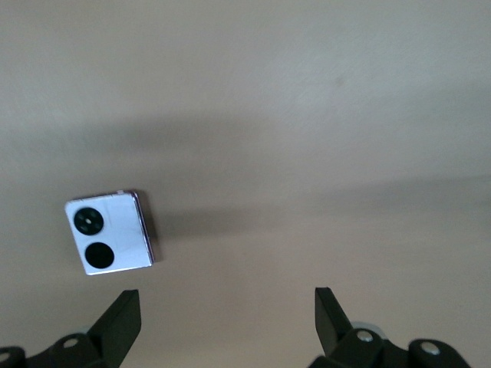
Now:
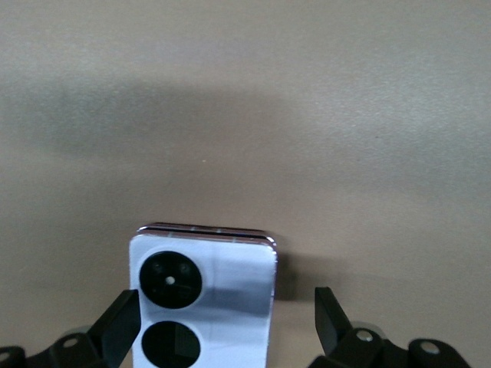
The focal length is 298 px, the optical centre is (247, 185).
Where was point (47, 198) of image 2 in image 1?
[26, 196]
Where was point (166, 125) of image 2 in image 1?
[72, 147]
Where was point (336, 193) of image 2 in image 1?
[160, 160]
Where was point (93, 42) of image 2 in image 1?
[28, 117]
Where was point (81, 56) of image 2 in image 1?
[24, 124]
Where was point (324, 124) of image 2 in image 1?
[143, 130]
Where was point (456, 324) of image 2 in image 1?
[244, 213]
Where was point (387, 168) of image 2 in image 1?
[179, 143]
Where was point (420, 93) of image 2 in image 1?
[181, 105]
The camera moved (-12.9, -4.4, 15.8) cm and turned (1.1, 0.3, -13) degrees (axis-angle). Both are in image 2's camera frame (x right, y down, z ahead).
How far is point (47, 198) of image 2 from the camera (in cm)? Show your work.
Match in image 1: (26, 196)
Lens distortion: small
Without the rotation = (26, 196) rotated by (-1.1, -0.3, 13) degrees = (26, 151)
Parallax in y = 151 - 198 = -47 px
Pixels from centre = 151 - 185 = -34 px
Depth = (focal length × move down - pixels from centre × move ahead) / parallax = (298 × (-4.4) - (-34) × 15.8) / (-47) = (-1311.2 - (-537.2)) / (-47) = -774 / (-47) = 16.5 cm
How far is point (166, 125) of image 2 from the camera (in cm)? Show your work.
Match in image 1: (72, 147)
Lens distortion: small
Without the rotation = (72, 147) rotated by (-1.1, -0.3, 13) degrees = (83, 114)
Parallax in x = 83 - 166 = -83 px
Pixels from centre = 83 - 247 = -164 px
Depth = (focal length × move right - pixels from centre × move ahead) / parallax = (298 × (-12.9) - (-164) × 15.8) / (-83) = (-3844.2 - (-2591.2)) / (-83) = -1253 / (-83) = 15.1 cm
